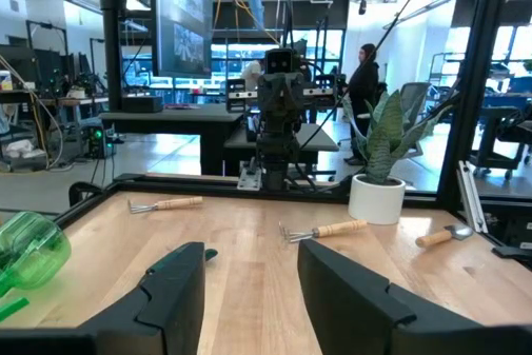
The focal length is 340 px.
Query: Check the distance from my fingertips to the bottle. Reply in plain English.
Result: Looks like 37.4 centimetres.
